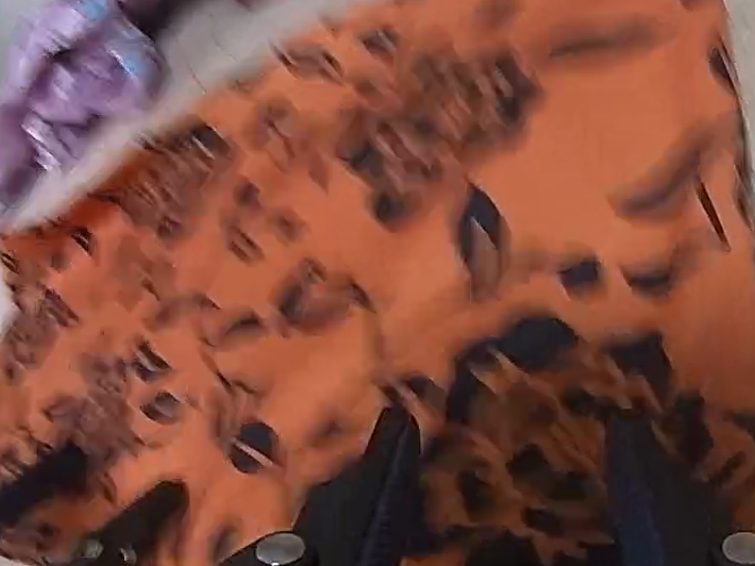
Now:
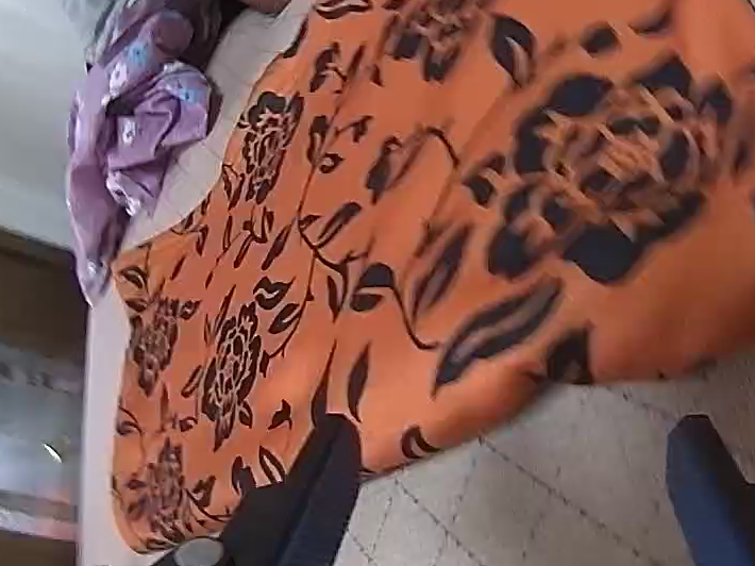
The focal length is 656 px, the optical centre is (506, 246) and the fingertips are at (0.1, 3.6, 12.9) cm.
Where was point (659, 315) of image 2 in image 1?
out of view
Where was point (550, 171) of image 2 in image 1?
[479, 430]
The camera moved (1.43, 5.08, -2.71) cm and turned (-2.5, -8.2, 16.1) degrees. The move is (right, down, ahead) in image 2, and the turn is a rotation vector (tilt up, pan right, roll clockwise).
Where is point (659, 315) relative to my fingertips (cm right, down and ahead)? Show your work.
Same point in image 1: out of view, so can't triangulate
Estimated depth: about 12.5 cm
Right of the camera = (x - centre x) * depth / focal length = (659 - 506) * 12.5 / 656 = 2.9 cm
Down from the camera = (y - centre y) * depth / focal length = (315 - 246) * 12.5 / 656 = 1.3 cm
Offset = (right, down, depth) - fingertips = (2.9, 1.3, 12.5) - (0.1, 3.6, 12.9) = (2.8, -2.3, -0.4) cm
Between the fingers? no
